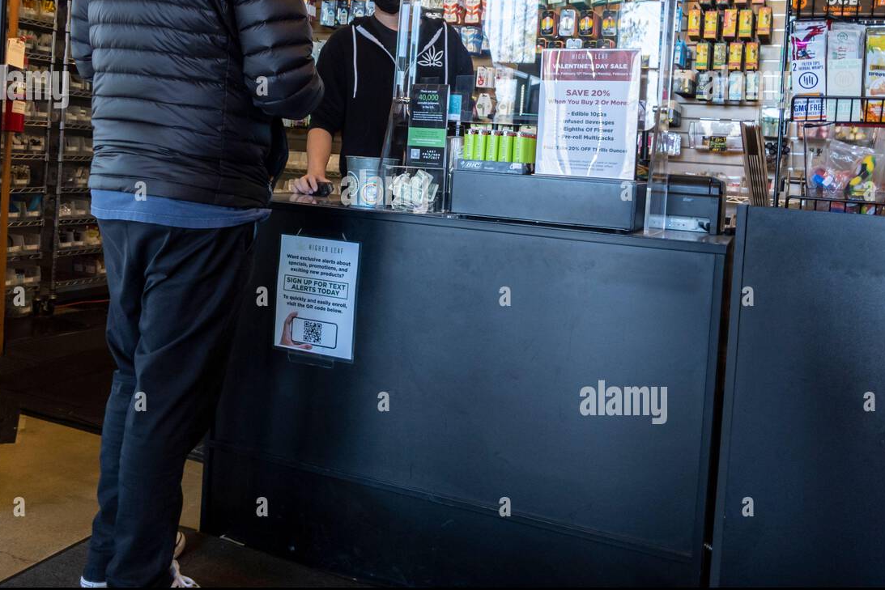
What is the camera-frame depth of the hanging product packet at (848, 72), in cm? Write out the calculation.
Opposite edges: (846, 22), (843, 122)
Physical size across the view: about 32.2 cm
Size in pixels = sqrt((846 - 843)^2 + (122 - 22)^2) = 100 px
Focal length: about 870 px
Distance from the camera = focal length * physical size / size in pixels = 870 * 32.2 / 100 = 280.1 cm
